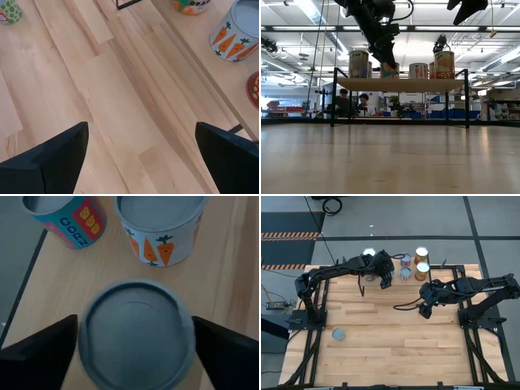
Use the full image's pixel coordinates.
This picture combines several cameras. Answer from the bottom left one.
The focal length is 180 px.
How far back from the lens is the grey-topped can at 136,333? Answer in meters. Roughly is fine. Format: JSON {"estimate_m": 0.10}
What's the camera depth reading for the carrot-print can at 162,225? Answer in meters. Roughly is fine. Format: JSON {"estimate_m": 0.12}
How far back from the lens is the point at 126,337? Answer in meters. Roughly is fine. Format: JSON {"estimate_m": 0.10}
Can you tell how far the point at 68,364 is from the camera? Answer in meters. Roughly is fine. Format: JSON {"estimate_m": 0.09}
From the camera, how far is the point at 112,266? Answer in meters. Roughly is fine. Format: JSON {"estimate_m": 0.18}
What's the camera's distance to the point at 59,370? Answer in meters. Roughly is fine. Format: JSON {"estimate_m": 0.08}
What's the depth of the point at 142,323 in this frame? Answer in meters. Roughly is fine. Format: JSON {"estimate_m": 0.10}
